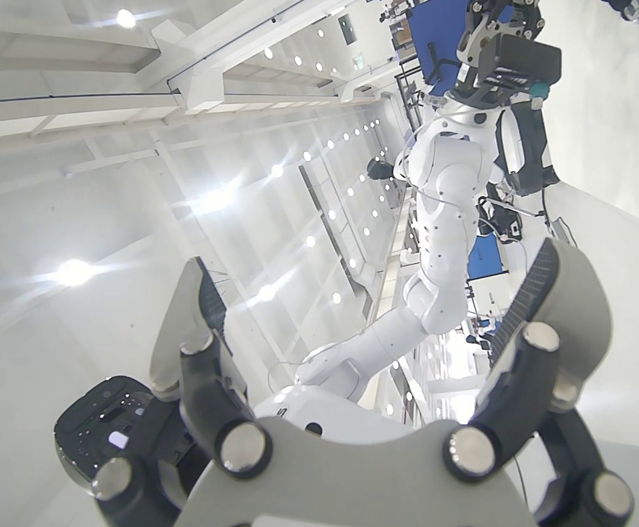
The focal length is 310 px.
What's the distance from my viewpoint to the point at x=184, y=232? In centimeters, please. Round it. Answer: 418 cm.
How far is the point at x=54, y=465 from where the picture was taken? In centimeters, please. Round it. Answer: 276 cm.
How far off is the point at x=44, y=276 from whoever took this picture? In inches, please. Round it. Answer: 120 in.
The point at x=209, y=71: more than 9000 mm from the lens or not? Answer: Nope.
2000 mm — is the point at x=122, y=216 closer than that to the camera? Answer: Nope.
